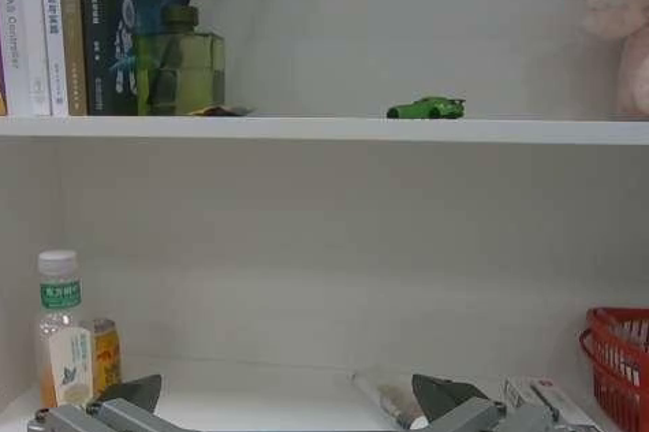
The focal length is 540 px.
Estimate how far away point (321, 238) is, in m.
0.728
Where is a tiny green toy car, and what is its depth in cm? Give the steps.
Location: (429, 107)
Edge pixels: (392, 108), (463, 108)
Apparent size = 463 - 392 = 71 px
True size: about 7.3 cm
Distance = focal length * true size / apparent size = 540 * 7.3 / 71 = 55.5 cm
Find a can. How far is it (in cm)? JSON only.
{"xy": [108, 350], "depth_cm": 66.6}
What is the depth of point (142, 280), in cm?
78.3
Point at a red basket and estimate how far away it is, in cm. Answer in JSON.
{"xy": [648, 412], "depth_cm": 56.4}
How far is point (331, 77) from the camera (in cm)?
67.9
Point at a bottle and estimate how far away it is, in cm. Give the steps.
Location: (64, 360)
Edge pixels: (37, 328), (86, 328)
Apparent size = 86 - 37 = 49 px
True size: about 5.2 cm
Distance = focal length * true size / apparent size = 540 * 5.2 / 49 = 57.3 cm
